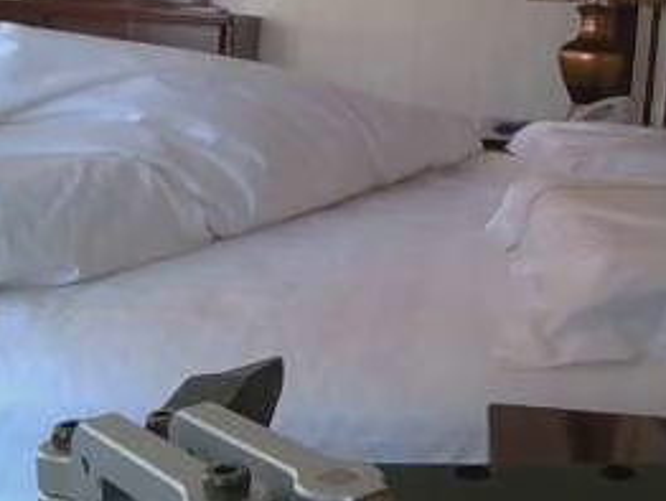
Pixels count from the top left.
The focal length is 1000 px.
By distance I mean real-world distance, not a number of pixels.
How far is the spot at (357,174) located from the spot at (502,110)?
The segment joining the spot at (357,174) and the spot at (502,110) has a length of 8.9 ft.
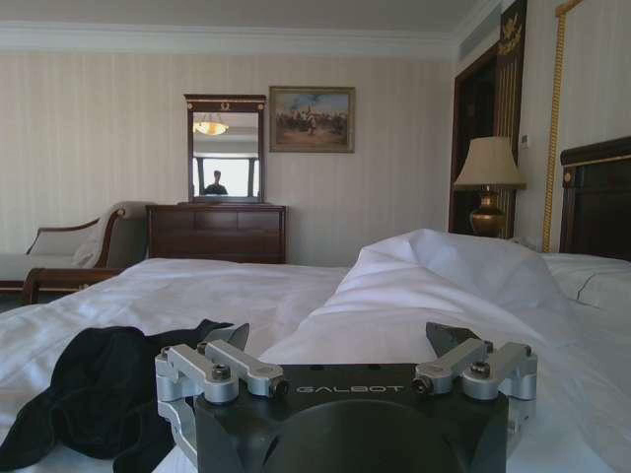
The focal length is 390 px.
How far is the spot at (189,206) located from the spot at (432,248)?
The segment joining the spot at (189,206) and the spot at (432,248) has a length of 9.5 ft.
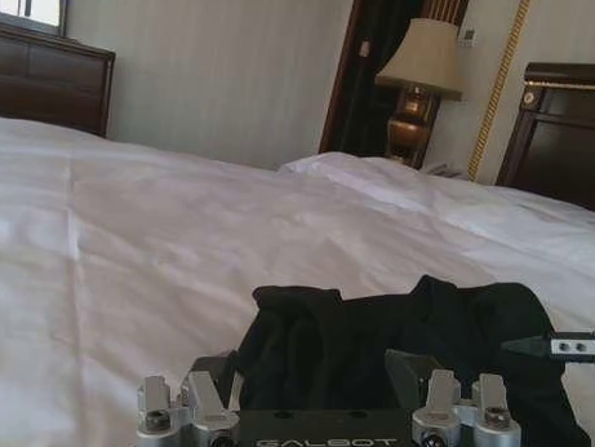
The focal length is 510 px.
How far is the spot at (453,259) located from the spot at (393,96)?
The segment joining the spot at (453,259) and the spot at (393,96) has a length of 9.8 ft.
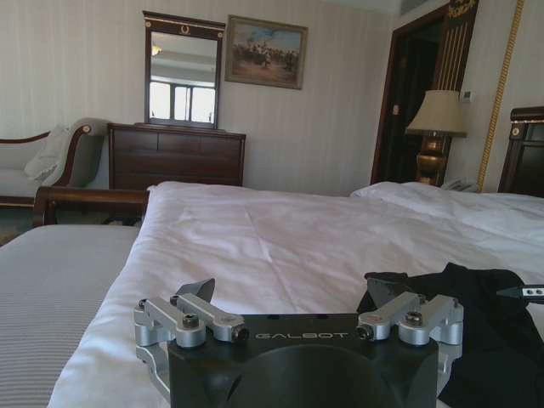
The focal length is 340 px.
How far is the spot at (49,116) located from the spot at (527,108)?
The segment joining the spot at (49,116) and the spot at (527,108) has a length of 12.1 ft.
